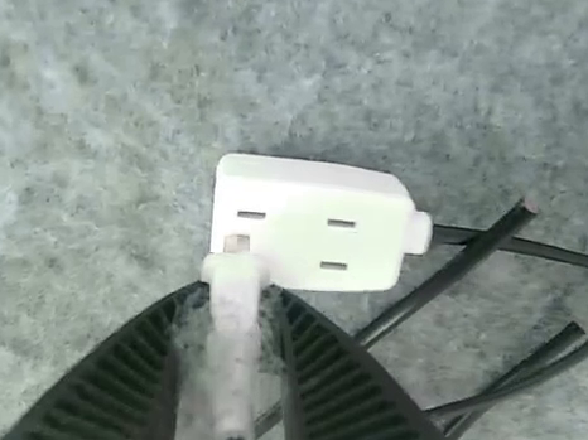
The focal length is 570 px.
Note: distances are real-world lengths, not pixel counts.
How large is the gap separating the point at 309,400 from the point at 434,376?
0.10m

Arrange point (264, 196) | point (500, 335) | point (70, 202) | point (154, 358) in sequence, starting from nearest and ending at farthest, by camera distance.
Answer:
point (154, 358) → point (264, 196) → point (70, 202) → point (500, 335)

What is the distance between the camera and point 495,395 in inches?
7.40

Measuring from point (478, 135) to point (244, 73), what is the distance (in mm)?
66

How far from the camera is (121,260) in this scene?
0.17 metres

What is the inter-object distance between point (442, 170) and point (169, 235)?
79 mm

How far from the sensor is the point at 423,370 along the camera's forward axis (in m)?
0.19

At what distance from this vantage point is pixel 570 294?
0.581 ft

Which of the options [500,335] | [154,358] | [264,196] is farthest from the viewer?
[500,335]

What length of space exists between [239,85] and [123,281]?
6.8 centimetres

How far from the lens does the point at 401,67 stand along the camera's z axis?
14.9 centimetres

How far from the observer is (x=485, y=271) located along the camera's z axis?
0.566ft

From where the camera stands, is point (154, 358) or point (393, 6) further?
point (393, 6)

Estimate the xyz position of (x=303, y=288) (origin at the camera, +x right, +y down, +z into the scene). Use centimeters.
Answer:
(0.2, 1.8, 14.8)

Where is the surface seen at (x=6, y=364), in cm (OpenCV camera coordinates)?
(-9.1, 4.6, 17.8)

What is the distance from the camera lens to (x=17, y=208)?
0.16m

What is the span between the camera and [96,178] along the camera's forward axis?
0.509 ft

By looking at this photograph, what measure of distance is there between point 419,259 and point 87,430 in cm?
10.9

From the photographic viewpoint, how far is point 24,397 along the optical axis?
0.18 m

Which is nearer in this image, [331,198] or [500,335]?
[331,198]

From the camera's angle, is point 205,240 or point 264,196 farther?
point 205,240

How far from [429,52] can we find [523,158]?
40mm

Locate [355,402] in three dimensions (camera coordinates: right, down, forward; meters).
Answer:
(0.010, 0.031, 0.098)
